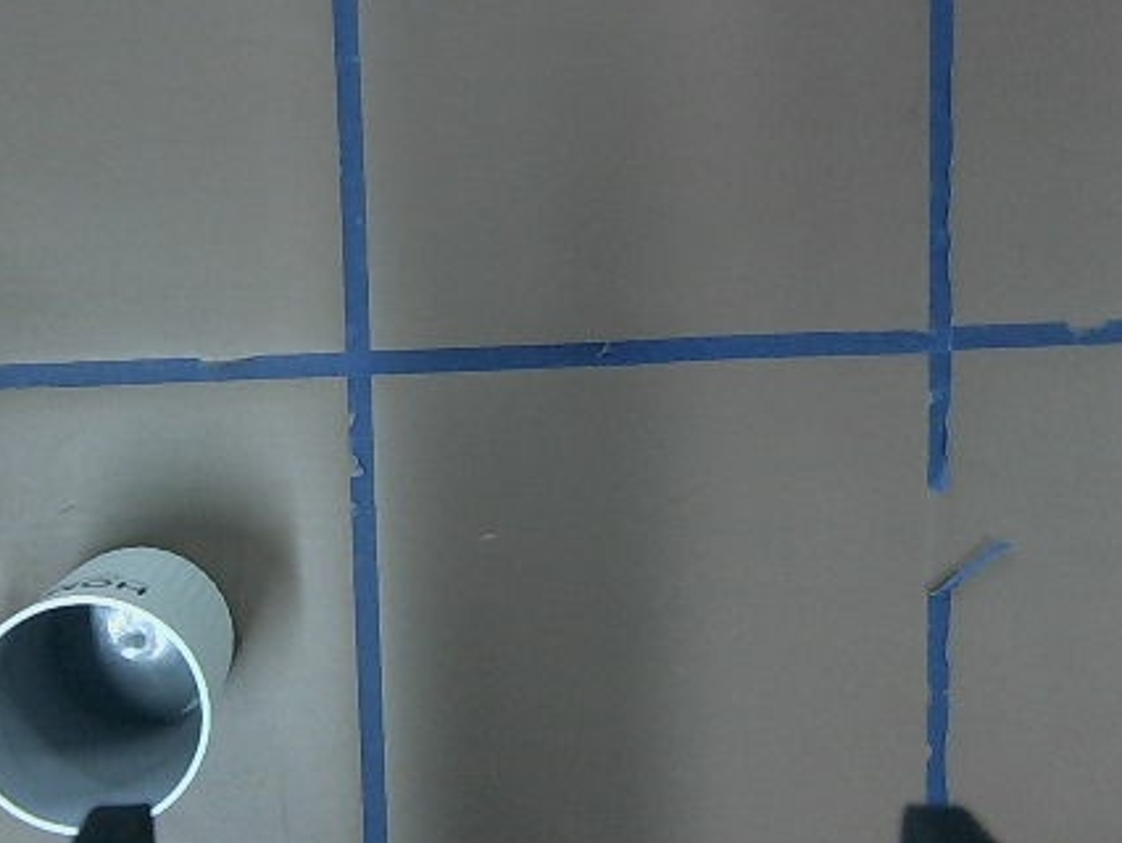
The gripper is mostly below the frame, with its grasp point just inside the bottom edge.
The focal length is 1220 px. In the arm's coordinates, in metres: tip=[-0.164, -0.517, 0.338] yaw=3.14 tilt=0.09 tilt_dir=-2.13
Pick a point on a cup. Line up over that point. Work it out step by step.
Cup: at (80, 709)
Spot straight below the gripper: (421, 507)
Offset right in the image ≈ -0.140 m
Offset up in the image ≈ -0.077 m
Image right, in the arm's axes = (cos(yaw), sin(yaw)) = (cos(3.14), sin(3.14)) = (-1.000, 0.002)
Image up, in the arm's axes = (-sin(yaw), cos(yaw)) = (-0.002, -1.000)
Move = offset right × image right + offset up × image up = -0.140 × (-1.000, 0.002) + (-0.077) × (-0.002, -1.000) = (0.140, 0.077) m
New position = tip + move = (-0.164, -0.517) + (0.140, 0.077) = (-0.024, -0.440) m
Distance to move = √(0.140² + 0.077²) = 0.160 m
Lined up before moving (within 0.02 m)? 0.160 ≥ 0.02, so no
